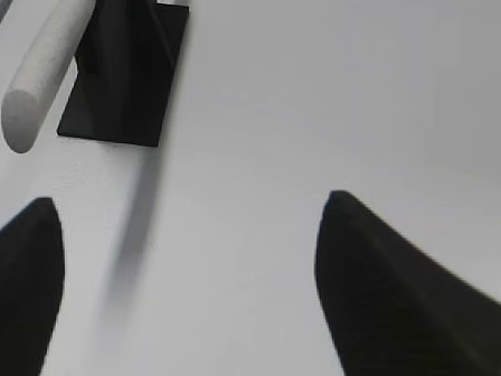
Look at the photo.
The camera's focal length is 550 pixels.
How distant is the pale handle near (32,90) from the gripper fingertips? [centimeters]
Answer:
My estimate: 16.5 centimeters.
How far would the fingers have to move in a straight line to touch the black stand near (126,53)? [centimeters]
Answer:
Around 30.4 centimeters to the black stand near (126,53).
